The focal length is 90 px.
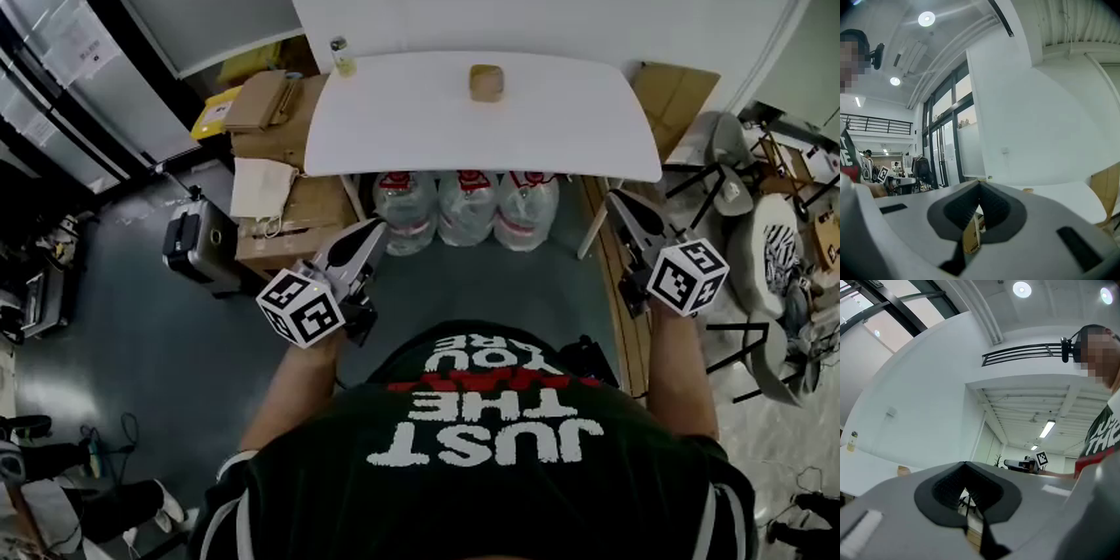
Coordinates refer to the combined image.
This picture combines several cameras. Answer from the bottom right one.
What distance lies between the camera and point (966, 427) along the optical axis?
1885 millimetres

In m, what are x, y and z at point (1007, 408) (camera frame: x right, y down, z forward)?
(0.817, -0.332, 2.568)

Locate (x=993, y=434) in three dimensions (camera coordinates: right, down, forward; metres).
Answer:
(0.659, 0.708, 4.194)

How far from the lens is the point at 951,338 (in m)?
1.215

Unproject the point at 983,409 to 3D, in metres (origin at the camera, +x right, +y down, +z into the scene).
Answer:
(0.112, -0.295, 2.543)

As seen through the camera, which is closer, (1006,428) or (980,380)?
(980,380)

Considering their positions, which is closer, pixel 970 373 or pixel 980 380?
pixel 980 380

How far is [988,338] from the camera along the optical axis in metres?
2.512

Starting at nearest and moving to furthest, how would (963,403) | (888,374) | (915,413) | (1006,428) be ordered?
(888,374) < (915,413) < (963,403) < (1006,428)

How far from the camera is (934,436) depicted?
1.165 metres

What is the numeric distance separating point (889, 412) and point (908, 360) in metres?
0.650

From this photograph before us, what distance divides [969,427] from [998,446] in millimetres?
3663

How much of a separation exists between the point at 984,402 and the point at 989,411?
1.672 feet

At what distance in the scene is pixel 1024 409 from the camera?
235.2cm

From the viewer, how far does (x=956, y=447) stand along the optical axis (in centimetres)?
162.1

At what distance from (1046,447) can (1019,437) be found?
1708 mm

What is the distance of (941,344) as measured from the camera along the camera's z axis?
42.31 inches

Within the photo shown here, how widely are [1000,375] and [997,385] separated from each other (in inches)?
7.42

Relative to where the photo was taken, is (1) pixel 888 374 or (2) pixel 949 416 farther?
(2) pixel 949 416

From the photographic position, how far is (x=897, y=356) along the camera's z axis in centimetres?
57.7

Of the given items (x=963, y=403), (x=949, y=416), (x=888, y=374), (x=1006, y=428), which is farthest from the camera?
(x=1006, y=428)

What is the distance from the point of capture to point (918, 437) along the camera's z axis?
951 mm

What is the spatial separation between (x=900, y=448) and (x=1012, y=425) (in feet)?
11.697
